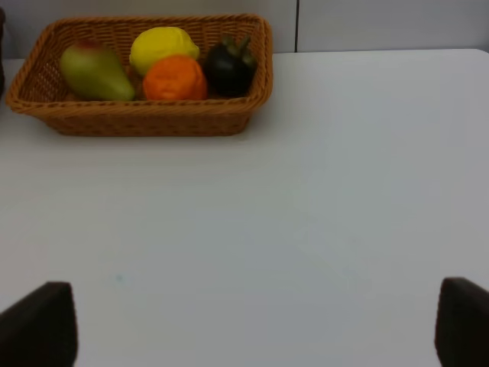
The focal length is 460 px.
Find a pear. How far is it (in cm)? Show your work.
Position in the image: (92, 70)
Endpoints: (70, 88), (120, 63)
Span in pixels = √((120 - 70)² + (88 - 63)²) = 56 px
True span ≈ 6.7 cm
Depth = focal length · true span / span in pixels = 460 · 6.7 / 56 = 55.0 cm
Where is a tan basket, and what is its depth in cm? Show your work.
Position in the image: (40, 95)
Endpoints: (15, 79), (272, 74)
Span in pixels = √((272 - 15)² + (79 - 74)²) = 257 px
True span ≈ 29.2 cm
Depth = focal length · true span / span in pixels = 460 · 29.2 / 257 = 52.3 cm
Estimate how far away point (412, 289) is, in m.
0.400
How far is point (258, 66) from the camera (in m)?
0.551
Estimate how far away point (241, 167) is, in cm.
51.1
